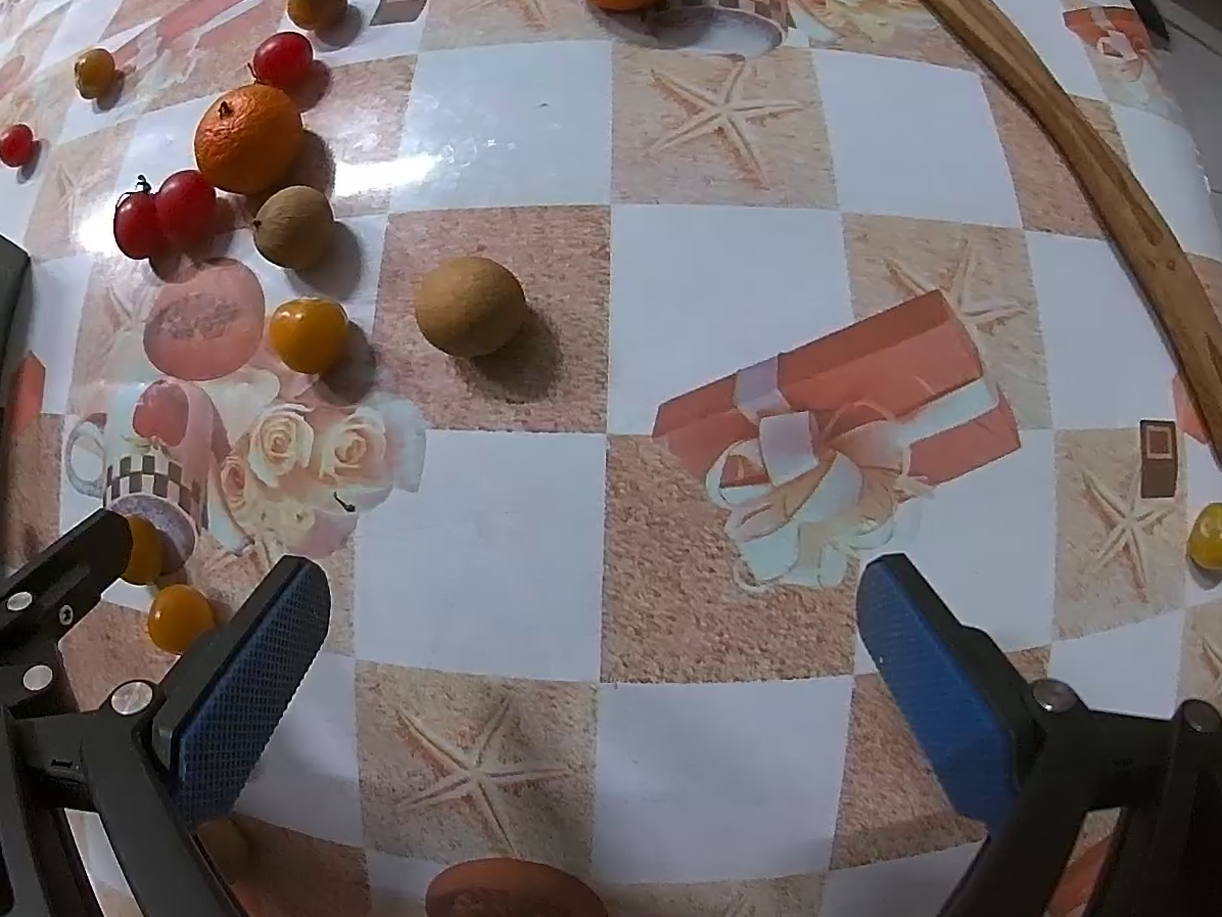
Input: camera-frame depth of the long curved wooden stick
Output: Around 0.158 m.
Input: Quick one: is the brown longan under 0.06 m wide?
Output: Yep.
